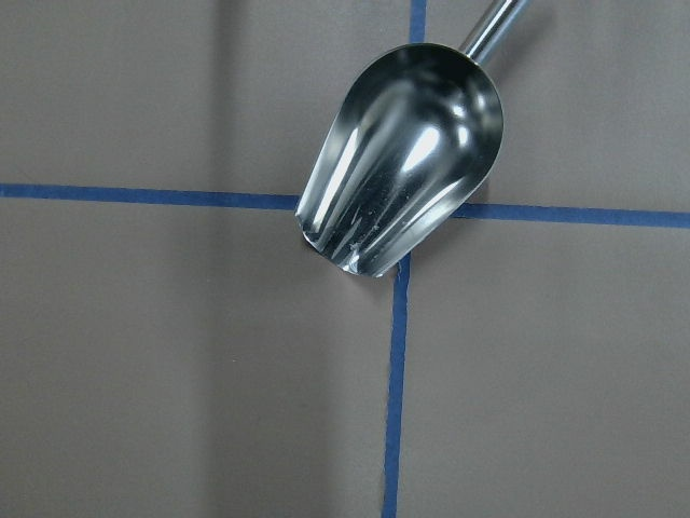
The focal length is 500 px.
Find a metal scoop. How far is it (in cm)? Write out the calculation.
Position in the image: (413, 142)
Edges: (350, 92), (491, 163)
Size in the image = sqrt((491 - 350)^2 + (163 - 92)^2) = 158 px
True size: about 9.4 cm
Depth = focal length * true size / size in the image = 500 * 9.4 / 158 = 29.7 cm
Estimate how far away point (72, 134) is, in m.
0.35
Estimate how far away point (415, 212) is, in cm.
31.0
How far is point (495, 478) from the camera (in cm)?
33.1
